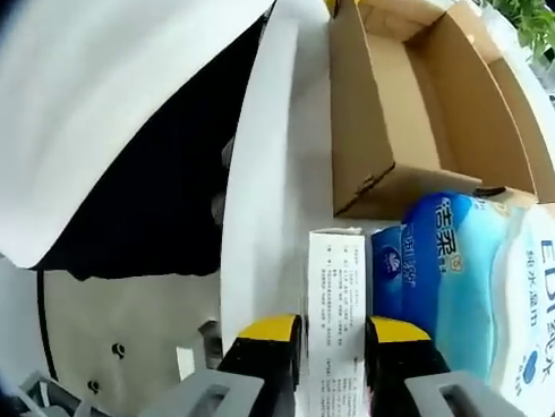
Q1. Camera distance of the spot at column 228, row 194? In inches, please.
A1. 7.1in.

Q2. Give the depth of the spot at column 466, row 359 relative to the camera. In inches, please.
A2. 2.1in.

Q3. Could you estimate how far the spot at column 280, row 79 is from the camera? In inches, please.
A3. 8.6in.

